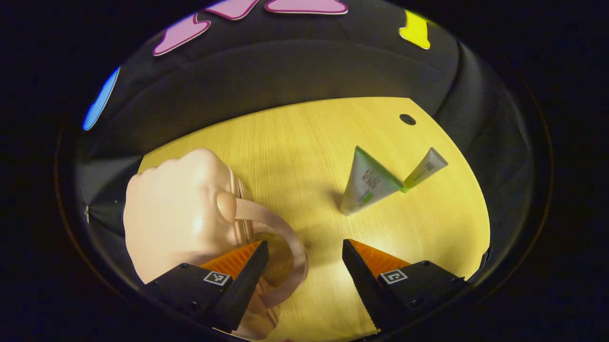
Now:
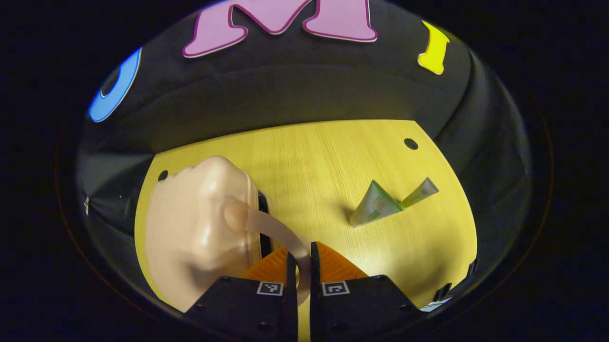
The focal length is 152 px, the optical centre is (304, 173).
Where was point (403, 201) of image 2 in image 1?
[405, 181]
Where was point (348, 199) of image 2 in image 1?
[337, 182]
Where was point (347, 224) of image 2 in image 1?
[338, 213]
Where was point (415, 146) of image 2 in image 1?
[412, 122]
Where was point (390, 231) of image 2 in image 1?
[393, 218]
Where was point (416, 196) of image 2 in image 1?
[419, 173]
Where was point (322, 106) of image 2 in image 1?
[302, 84]
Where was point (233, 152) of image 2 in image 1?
[216, 142]
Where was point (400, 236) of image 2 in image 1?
[405, 224]
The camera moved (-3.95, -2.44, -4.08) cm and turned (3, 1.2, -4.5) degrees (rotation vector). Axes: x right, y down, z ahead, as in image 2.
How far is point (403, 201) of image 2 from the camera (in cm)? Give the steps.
In image 1: (405, 181)
Lens distortion: too large to triangulate
Depth by eye: about 29.8 cm
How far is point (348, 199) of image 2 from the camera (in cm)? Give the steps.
In image 1: (337, 182)
Lens distortion: small
Without the rotation = (337, 182) rotated by (-3, -1.2, 4.5) degrees = (333, 192)
Parallax in x = 333 - 348 = -15 px
Pixels from centre = 333 - 304 = 29 px
Depth = (focal length * move right - pixels from centre * move ahead) / parallax = (152 * (-3.95) - 29 * (-4.08)) / (-15) = (-600.4 - (-118.32)) / (-15) = -482.08 / (-15) = 32.1 cm
